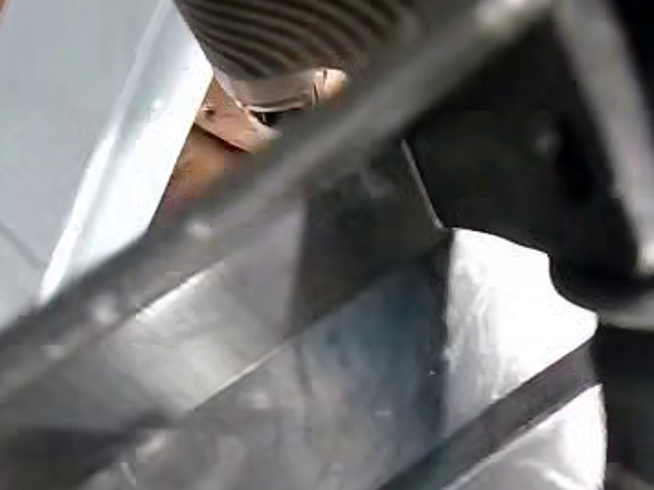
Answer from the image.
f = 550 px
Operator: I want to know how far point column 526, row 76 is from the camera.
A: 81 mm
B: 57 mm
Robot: B: 57 mm
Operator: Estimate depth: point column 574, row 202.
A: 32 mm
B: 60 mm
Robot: B: 60 mm
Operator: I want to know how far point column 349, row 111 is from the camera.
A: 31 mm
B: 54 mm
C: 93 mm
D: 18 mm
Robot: B: 54 mm
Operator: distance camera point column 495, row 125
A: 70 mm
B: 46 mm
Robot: A: 70 mm
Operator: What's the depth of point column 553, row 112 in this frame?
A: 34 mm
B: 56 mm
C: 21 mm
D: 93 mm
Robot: B: 56 mm
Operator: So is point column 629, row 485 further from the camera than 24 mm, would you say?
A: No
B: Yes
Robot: B: Yes
